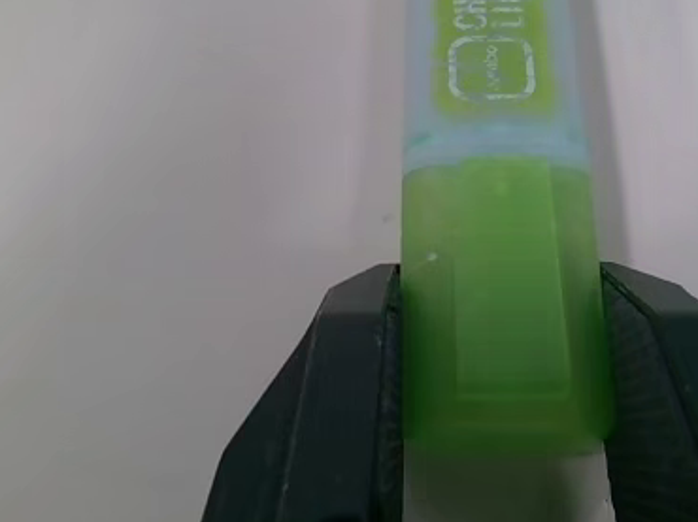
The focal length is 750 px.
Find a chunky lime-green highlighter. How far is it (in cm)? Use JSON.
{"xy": [504, 345], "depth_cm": 8.1}
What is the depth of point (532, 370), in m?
0.08
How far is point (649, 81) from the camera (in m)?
0.12
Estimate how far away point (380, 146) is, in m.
0.12
